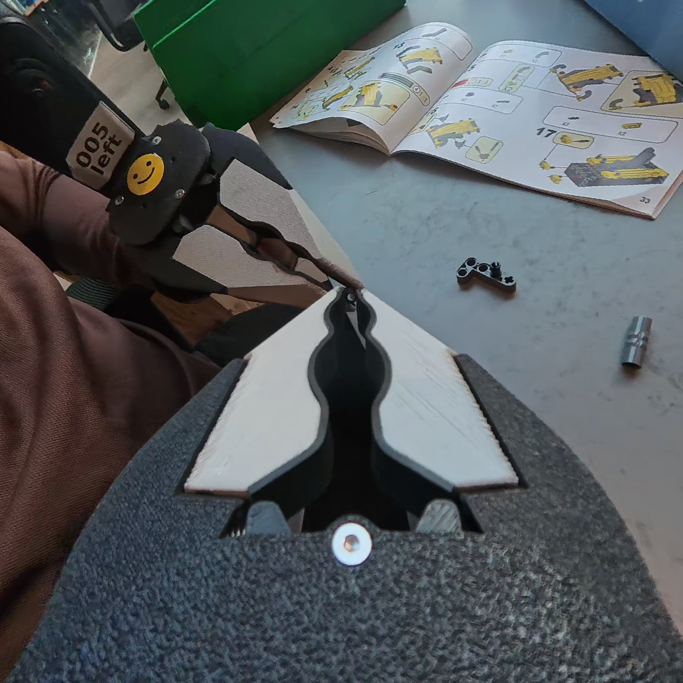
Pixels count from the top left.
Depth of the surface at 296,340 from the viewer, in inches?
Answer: Roughly 4.1 in.
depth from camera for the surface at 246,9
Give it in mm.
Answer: Roughly 315 mm.
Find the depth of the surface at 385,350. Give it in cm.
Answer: Roughly 9.9 cm.
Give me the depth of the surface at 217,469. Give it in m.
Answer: Roughly 0.069 m.
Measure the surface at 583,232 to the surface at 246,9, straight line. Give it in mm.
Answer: Roughly 368 mm.
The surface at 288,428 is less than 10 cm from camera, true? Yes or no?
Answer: Yes.
